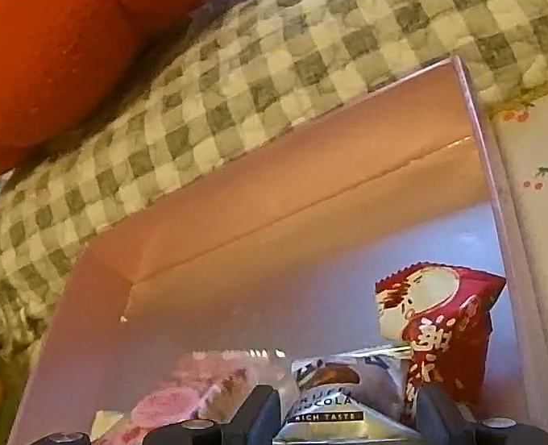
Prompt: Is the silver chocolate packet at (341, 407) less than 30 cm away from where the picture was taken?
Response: Yep

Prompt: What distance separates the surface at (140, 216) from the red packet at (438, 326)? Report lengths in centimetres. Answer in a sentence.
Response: The 3D distance between the surface at (140, 216) and the red packet at (438, 326) comes to 22.2 cm.

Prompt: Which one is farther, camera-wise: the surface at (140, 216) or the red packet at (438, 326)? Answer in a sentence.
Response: In terms of distance to the camera, between the surface at (140, 216) and the red packet at (438, 326) the larger belongs to the surface at (140, 216).

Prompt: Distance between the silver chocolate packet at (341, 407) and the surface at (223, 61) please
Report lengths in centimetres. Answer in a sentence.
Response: The real-world distance between the silver chocolate packet at (341, 407) and the surface at (223, 61) is approximately 27.8 cm.

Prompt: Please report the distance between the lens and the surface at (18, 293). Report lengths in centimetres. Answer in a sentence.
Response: The estimated depth of the surface at (18, 293) from the camera is 41.6 cm.

